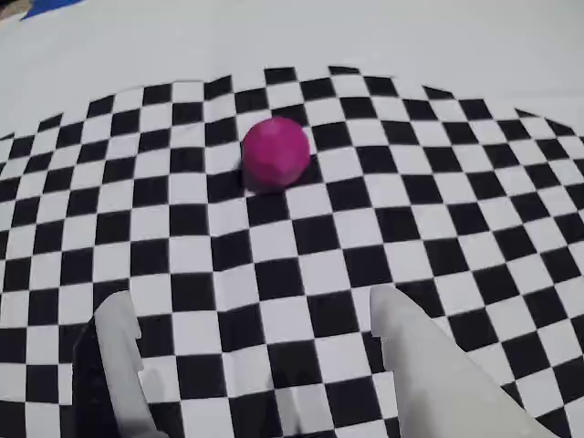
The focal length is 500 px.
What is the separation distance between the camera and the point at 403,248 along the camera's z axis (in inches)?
9.15

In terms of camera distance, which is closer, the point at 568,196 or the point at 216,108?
the point at 568,196

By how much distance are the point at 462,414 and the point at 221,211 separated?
7.56 inches

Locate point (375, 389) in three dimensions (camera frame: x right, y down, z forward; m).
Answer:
(0.019, 0.070, 0.191)

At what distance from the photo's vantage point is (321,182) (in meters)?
0.251

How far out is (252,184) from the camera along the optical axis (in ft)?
0.828

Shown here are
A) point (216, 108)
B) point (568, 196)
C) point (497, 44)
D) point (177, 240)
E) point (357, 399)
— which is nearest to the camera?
point (357, 399)

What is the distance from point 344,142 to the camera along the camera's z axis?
0.266 meters

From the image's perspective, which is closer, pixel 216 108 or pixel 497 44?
pixel 216 108

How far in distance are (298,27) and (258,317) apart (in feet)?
0.731

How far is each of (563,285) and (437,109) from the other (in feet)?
0.443

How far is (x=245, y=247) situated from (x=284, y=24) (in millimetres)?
192

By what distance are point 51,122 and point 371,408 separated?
262 millimetres

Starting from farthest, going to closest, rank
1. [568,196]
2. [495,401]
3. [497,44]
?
1. [497,44]
2. [568,196]
3. [495,401]

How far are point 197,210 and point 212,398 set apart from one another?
0.097 metres

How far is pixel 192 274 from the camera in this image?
8.62 inches

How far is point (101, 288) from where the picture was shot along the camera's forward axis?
0.689ft

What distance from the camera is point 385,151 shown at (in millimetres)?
266

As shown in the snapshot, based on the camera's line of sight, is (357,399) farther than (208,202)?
No

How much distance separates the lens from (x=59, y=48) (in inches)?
13.06

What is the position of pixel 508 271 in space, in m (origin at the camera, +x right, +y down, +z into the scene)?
(0.088, 0.027, 0.228)

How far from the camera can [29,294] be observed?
0.673 feet

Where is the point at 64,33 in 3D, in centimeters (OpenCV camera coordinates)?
(-22.8, -15.8, 34.6)
